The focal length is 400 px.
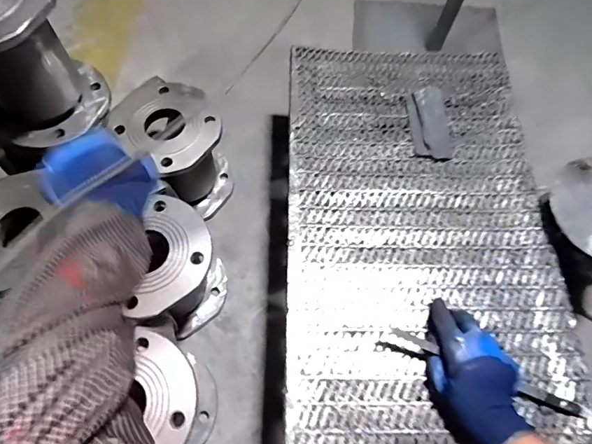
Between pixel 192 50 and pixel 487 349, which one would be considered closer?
pixel 487 349

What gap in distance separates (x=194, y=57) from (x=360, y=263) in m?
0.723

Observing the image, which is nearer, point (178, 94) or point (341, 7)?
point (178, 94)

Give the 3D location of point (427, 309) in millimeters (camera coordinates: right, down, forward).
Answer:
(180, 119, 551)

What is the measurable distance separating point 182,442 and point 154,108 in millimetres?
504

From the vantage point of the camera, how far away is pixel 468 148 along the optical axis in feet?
2.175

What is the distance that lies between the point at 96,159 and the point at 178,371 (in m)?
0.276

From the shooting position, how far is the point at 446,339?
49.4 centimetres

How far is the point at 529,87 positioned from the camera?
1444mm

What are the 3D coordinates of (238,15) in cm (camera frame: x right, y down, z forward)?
(-15.1, -53.9, 105.8)

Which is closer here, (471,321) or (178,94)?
(471,321)

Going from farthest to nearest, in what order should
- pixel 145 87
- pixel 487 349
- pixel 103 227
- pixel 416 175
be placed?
pixel 145 87
pixel 416 175
pixel 487 349
pixel 103 227

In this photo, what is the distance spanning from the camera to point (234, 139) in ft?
2.977

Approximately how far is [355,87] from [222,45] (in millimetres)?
474

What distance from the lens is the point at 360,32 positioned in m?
1.054

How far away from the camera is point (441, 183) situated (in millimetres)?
641

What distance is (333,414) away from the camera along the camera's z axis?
1.618ft

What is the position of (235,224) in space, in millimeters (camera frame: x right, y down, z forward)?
(-118, 5, 788)

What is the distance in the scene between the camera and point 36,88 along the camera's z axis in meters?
0.576

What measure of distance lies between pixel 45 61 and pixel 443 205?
603mm

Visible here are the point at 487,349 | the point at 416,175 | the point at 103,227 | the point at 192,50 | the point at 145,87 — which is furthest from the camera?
the point at 192,50

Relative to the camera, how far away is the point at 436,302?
1.783 ft

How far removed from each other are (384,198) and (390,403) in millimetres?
291
